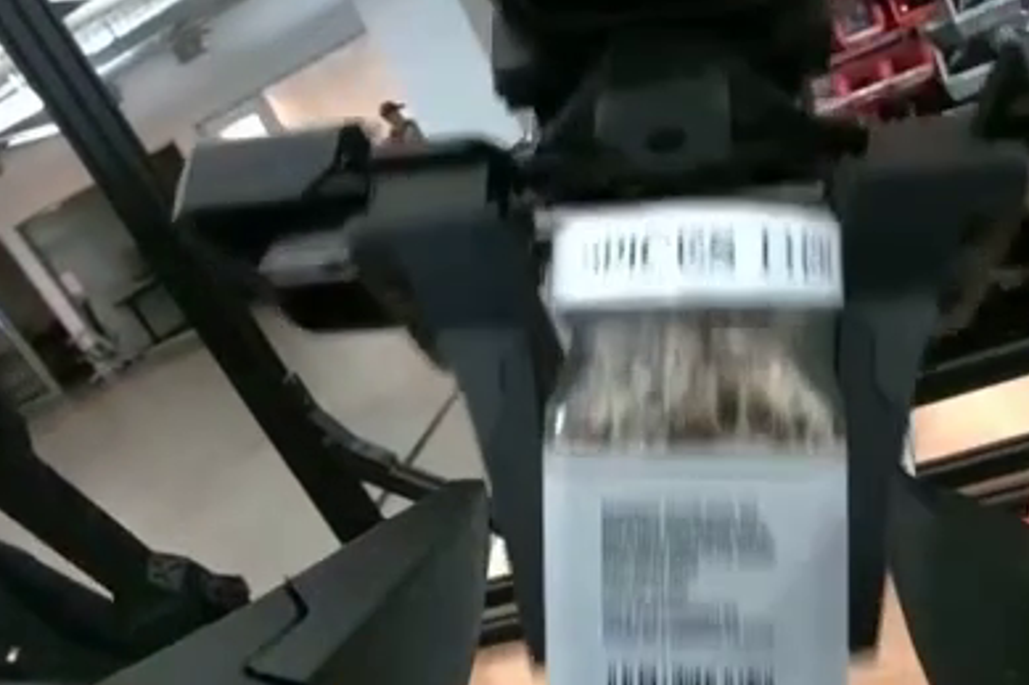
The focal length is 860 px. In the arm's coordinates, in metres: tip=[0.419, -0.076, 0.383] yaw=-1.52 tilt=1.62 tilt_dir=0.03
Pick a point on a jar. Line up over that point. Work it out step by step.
Jar: at (694, 424)
Spot straight below the gripper: (711, 572)
Error right in the picture ≈ 0.005 m
Error up in the picture ≈ 0.008 m
Picture right, in the arm's axes = (cos(yaw), sin(yaw)) = (cos(-1.52), sin(-1.52)) = (0.051, -0.999)
Picture up, in the arm's axes = (-sin(yaw), cos(yaw)) = (0.999, 0.051)
Move = error right · picture right + error up · picture up = 0.005 · (0.051, -0.999) + 0.008 · (0.999, 0.051) = (0.008, -0.005) m
New position = tip + move = (0.419, -0.076) + (0.008, -0.005) = (0.427, -0.081) m
Length of the move = √(0.008² + (-0.005)²) = 0.009 m
Lined up before moving (within 0.02 m)? 0.009 < 0.02, so yes
